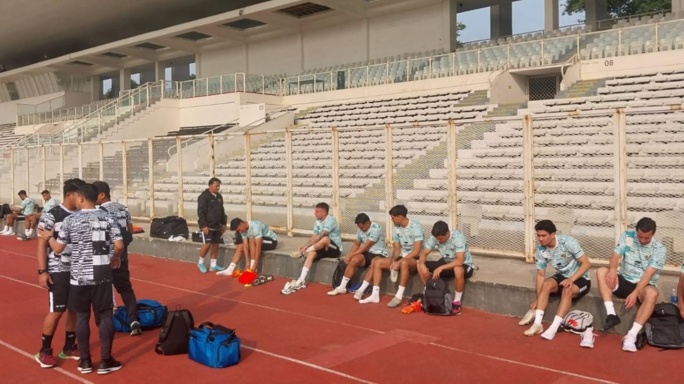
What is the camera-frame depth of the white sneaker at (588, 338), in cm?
627.3
